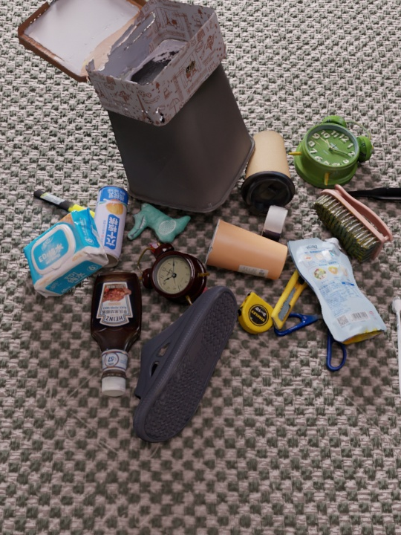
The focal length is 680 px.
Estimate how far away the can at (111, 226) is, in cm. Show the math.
Edges: (116, 186), (105, 266)
True size parallel to the image plane ≈ 13.6 cm
Size in the image = sqrt((116 - 105)^2 + (266 - 186)^2) = 81 px
Distance from the camera = focal length * true size / size in the image = 680 * 13.6 / 81 = 114.2 cm
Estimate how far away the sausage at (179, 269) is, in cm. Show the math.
Edges: (142, 274), (208, 274)
True size parallel to the image plane ≈ 11.0 cm
Size in the image = 208 - 142 = 66 px
Distance from the camera = focal length * true size / size in the image = 680 * 11.0 / 66 = 113.3 cm
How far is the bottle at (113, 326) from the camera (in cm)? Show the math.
Edges: (115, 271), (115, 396)
True size parallel to the image plane ≈ 19.3 cm
Size in the image = 396 - 271 = 125 px
Distance from the camera = focal length * true size / size in the image = 680 * 19.3 / 125 = 105.0 cm
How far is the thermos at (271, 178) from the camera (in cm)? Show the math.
Edges: (263, 130), (282, 207)
True size parallel to the image plane ≈ 13.8 cm
Size in the image = sqrt((282 - 263)^2 + (207 - 130)^2) = 79 px
Distance from the camera = focal length * true size / size in the image = 680 * 13.8 / 79 = 118.8 cm
